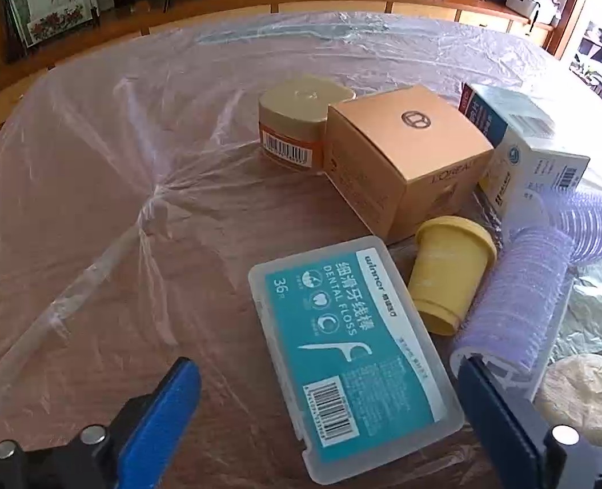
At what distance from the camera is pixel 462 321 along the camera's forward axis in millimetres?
120

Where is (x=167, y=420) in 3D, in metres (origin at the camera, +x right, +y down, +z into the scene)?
(-0.037, 0.047, 0.083)

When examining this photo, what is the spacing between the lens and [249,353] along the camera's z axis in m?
0.128

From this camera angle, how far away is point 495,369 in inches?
3.74

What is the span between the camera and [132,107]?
0.750 ft

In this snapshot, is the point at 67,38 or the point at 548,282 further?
the point at 67,38

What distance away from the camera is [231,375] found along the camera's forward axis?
12.3cm

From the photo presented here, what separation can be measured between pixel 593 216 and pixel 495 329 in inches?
3.76

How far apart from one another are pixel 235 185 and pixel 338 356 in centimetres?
10.7

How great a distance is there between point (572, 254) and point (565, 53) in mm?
2804

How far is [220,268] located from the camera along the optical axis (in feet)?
0.490

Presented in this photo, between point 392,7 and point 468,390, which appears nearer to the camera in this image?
point 468,390

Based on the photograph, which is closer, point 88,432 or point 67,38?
point 88,432

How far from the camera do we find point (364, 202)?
160 millimetres

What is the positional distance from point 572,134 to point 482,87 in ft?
0.491

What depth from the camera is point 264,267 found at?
128 millimetres

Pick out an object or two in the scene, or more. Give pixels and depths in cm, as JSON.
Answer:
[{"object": "dental floss box", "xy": [350, 351], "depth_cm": 10.9}, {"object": "purple hair roller", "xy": [519, 311], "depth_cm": 10.0}, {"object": "yellow cup", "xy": [450, 280], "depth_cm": 12.3}]

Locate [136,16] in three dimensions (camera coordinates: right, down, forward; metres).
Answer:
(-0.762, -1.053, 1.231)
